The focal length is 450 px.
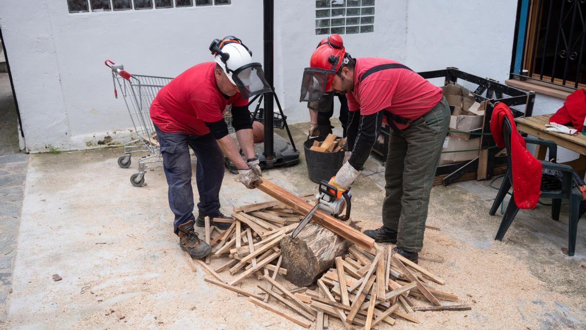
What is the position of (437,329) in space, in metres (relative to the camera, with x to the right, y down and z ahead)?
(1.07, 1.22, 3.36)

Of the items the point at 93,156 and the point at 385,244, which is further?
the point at 93,156

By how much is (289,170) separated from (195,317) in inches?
126

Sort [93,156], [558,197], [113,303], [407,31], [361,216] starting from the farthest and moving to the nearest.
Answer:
[407,31], [93,156], [361,216], [558,197], [113,303]

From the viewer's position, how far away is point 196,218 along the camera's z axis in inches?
199

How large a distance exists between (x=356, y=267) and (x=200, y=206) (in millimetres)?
1864

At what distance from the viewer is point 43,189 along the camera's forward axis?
5742 mm

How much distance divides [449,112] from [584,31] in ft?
8.38

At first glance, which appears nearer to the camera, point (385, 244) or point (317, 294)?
point (317, 294)

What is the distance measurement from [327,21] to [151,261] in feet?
16.7

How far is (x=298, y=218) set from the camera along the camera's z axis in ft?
14.8

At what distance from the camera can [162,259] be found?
169 inches

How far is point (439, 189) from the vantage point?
5.72m

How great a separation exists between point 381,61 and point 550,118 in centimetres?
243

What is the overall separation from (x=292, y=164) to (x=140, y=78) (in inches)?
106

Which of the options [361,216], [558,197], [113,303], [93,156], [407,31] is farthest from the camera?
[407,31]

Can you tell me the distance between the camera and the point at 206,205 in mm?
4781

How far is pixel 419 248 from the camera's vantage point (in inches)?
159

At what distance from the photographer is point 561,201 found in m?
4.99

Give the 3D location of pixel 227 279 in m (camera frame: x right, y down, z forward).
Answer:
(-0.57, 1.00, 3.97)

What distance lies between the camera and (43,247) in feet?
14.6

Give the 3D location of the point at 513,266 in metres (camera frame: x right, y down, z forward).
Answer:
(2.01, 0.92, 4.13)

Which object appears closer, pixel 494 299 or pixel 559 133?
pixel 494 299
